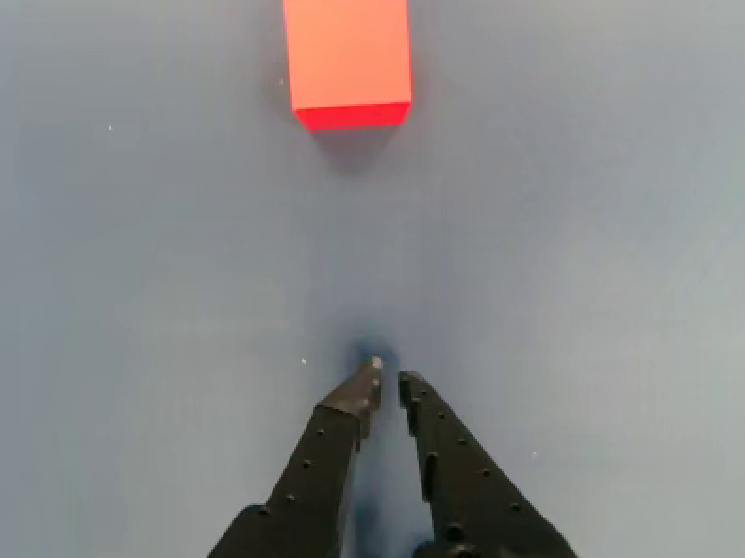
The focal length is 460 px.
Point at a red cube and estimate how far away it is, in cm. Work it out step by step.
Pixel: (346, 48)
Edges: (287, 59), (410, 50)
Span in the image = sqrt((410 - 287)^2 + (59 - 50)^2) = 123 px
Actual span: about 3.1 cm
Distance from the camera = focal length * actual span / span in the image = 460 * 3.1 / 123 = 11.6 cm
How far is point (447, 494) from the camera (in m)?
0.095
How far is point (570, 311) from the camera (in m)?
0.157
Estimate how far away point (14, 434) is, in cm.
15.6
